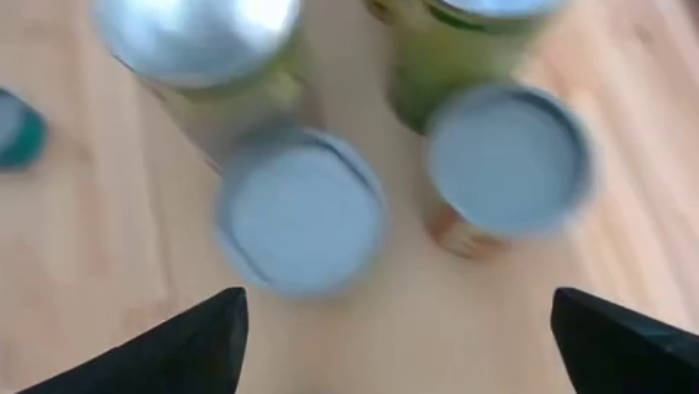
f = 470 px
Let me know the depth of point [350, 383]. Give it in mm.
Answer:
210 millimeters
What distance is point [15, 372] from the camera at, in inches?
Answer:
14.2 inches
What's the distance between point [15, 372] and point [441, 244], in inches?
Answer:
13.7 inches
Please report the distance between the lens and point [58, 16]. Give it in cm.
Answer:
45.7 centimeters
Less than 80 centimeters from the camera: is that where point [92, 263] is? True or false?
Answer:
True
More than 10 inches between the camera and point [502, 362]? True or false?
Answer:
False
